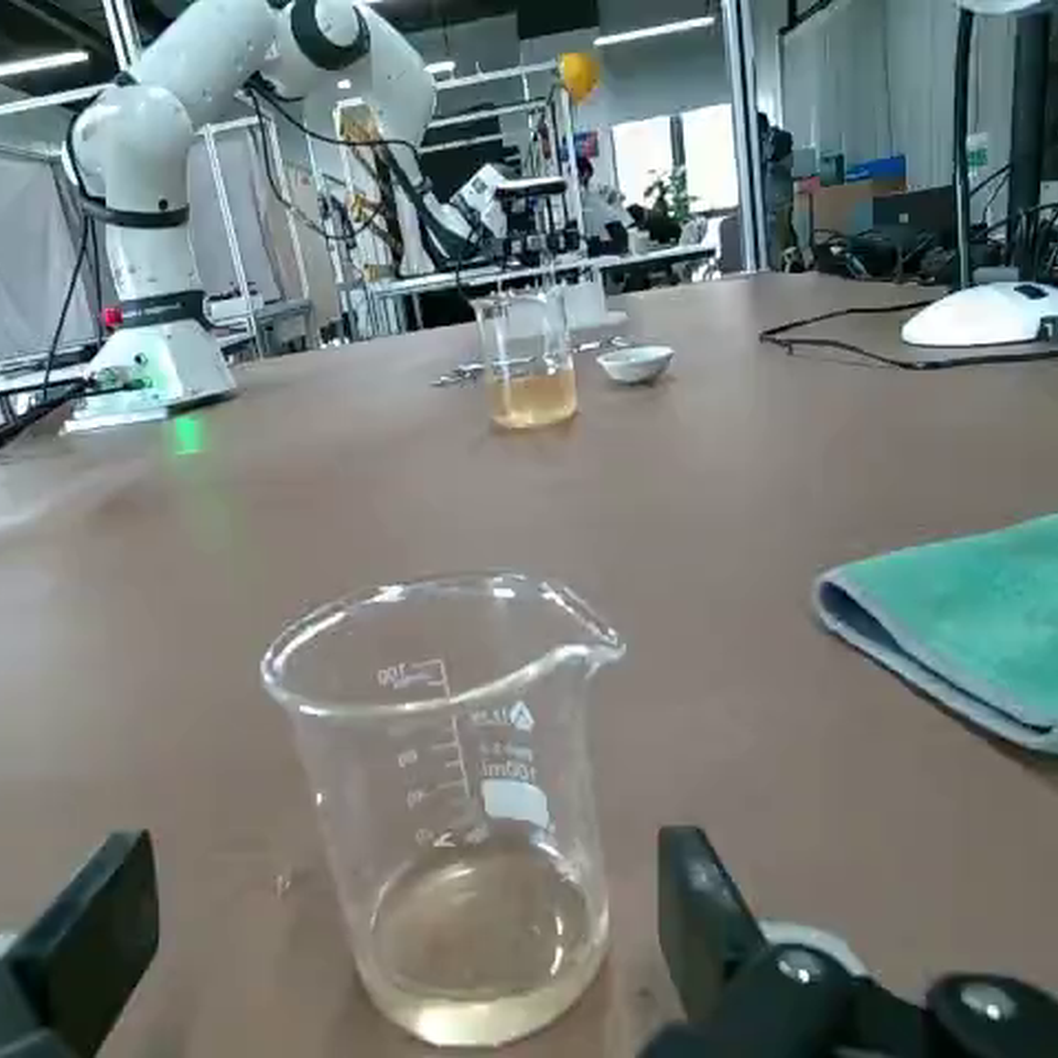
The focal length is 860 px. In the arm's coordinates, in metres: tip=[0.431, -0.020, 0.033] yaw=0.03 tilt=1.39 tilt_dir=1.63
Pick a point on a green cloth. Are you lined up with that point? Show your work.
Green cloth: pixel (1028, 627)
Going straight down, the gripper lands at: (414, 831)
Error right in the picture ≈ 0.166 m
Error up in the picture ≈ 0.085 m
Picture right, in the arm's axes = (cos(yaw), sin(yaw)) = (cos(0.03), sin(0.03)) = (1.000, 0.030)
Picture up, in the arm's axes = (-sin(yaw), cos(yaw)) = (-0.030, 1.000)
Move = error right * picture right + error up * picture up = 0.166 * (1.000, 0.030) + 0.085 * (-0.030, 1.000) = (0.163, 0.090) m
Goal = tip + move = (0.431, -0.020) + (0.163, 0.090) = (0.594, 0.070) m
Length of the move = sqrt(0.163^2 + 0.090^2) = 0.186 m
Lined up (within 0.02 m)? 0.186 >= 0.02, so no
